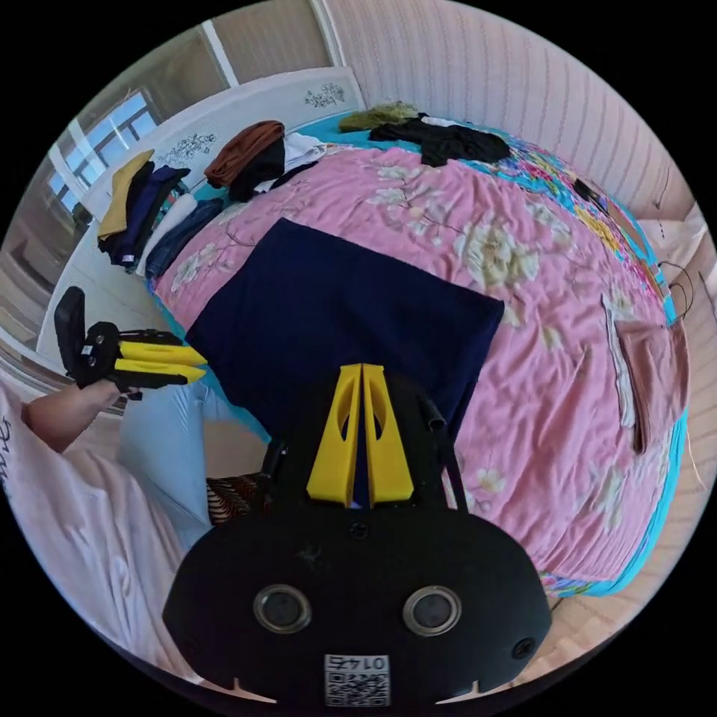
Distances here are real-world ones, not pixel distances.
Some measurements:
Prompt: Measure how far point x=298, y=334 and point x=269, y=394 are from each other.
Response: approx. 8.6cm

Prompt: Find the distance between point x=518, y=484 and the camera.
Response: approx. 16.6cm

Prompt: Which is the closer of the two, point x=269, y=394 or point x=467, y=387?
Response: point x=467, y=387

Prompt: Judging by depth only, is point x=322, y=275 nearer to the viewer than point x=445, y=362? Reply YES or NO.
Response: NO

Prompt: What distance is point x=496, y=404 from the camera at?
Response: approx. 19.7cm

Prompt: How long would a straight line from point x=445, y=362 to point x=518, y=484 be?
Response: approx. 16.3cm

Prompt: Distance between point x=467, y=387 and point x=496, y=404 please
Response: approx. 4.3cm

